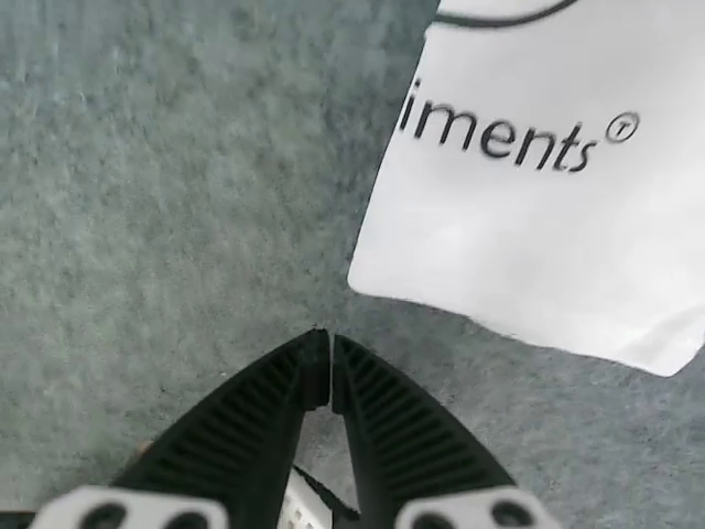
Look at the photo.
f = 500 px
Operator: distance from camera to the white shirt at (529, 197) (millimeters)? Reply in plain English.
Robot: Its depth is about 179 mm.
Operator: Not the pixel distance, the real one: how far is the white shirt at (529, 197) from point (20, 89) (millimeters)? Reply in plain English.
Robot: Around 204 mm, point to point.
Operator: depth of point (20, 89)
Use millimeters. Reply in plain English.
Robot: The depth is 199 mm.
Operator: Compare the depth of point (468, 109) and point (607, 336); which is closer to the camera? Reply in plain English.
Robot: Point (468, 109) is the nearer one.
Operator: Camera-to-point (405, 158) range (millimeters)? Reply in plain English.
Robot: Its depth is about 170 mm.
